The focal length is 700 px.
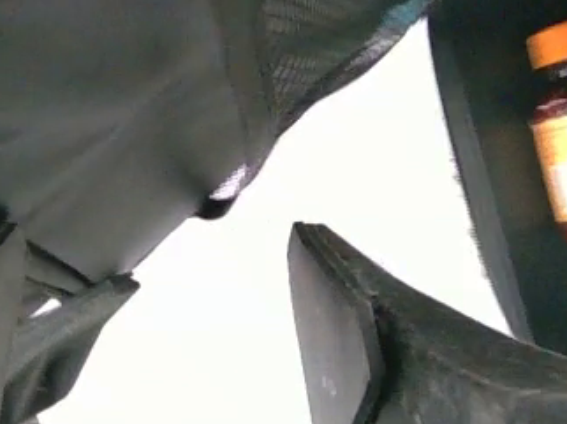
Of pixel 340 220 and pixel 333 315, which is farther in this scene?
pixel 340 220

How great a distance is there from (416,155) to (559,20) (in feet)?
0.677

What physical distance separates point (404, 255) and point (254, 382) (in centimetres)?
20.5

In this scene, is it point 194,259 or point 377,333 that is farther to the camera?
point 194,259

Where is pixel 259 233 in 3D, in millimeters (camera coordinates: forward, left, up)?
(641, 23, -18)

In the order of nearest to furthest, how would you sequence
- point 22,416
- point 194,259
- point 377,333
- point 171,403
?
point 377,333 → point 22,416 → point 194,259 → point 171,403

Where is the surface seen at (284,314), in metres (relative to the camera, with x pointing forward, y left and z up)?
(0.686, 0.001, -0.097)

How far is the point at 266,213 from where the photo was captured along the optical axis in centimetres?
63.5

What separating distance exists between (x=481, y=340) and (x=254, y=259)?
22.21 inches

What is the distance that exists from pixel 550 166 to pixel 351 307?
0.274 metres

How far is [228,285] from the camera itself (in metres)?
0.651

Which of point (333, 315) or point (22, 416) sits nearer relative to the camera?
point (333, 315)

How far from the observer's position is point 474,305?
1.774 feet

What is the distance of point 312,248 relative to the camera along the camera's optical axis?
128 millimetres

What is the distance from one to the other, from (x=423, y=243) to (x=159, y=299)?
23.5cm

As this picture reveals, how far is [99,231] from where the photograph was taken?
0.666 ft

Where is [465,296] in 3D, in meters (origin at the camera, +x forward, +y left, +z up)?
(0.550, -0.134, -0.062)

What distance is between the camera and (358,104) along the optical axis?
0.608 meters

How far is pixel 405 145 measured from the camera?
1.829 ft

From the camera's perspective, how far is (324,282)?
11.5cm

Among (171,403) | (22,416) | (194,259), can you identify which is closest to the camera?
(22,416)

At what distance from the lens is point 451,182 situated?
1.697ft

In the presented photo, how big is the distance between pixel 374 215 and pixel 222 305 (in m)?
0.162
